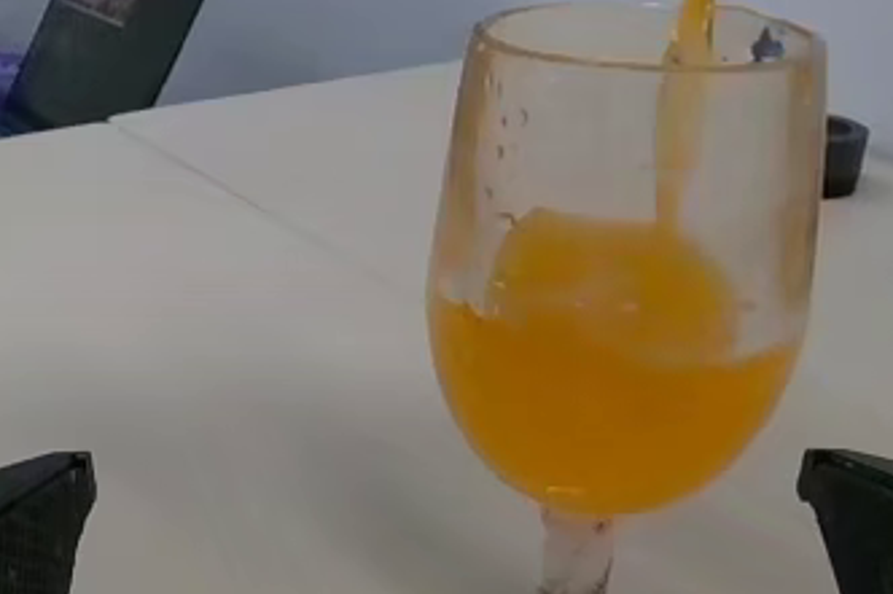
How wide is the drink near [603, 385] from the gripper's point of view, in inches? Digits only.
2.2

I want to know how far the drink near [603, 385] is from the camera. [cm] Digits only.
17.7

